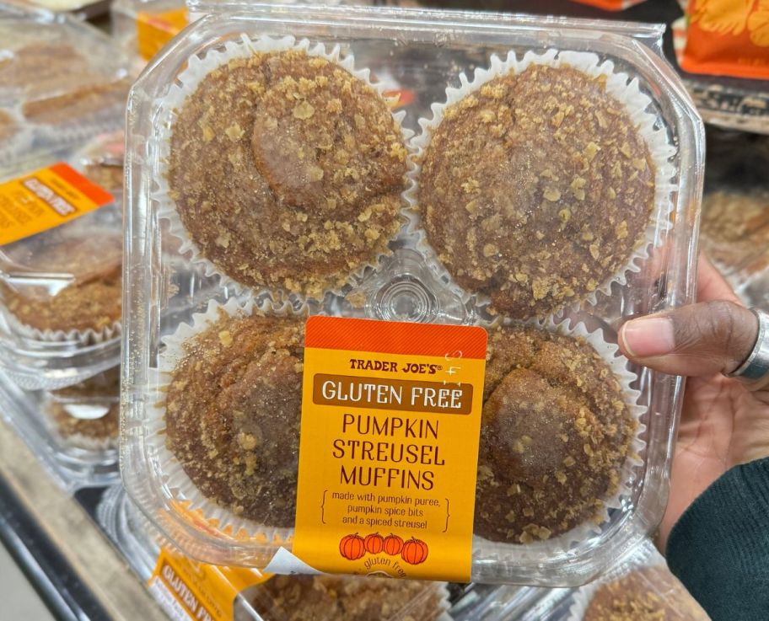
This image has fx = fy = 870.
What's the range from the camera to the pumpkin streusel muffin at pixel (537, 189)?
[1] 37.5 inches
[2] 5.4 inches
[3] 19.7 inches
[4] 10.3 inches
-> 4
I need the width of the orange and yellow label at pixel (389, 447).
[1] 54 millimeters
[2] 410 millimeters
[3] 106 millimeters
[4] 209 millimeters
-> 1
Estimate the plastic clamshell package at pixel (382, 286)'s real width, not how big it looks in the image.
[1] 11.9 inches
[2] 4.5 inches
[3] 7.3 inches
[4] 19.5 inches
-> 3
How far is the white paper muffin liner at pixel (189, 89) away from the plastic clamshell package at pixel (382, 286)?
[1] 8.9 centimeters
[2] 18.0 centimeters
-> 1
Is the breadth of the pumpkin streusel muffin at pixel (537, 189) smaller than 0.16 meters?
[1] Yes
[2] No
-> 1
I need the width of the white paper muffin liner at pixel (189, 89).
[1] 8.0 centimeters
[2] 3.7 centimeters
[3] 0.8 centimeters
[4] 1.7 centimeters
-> 1
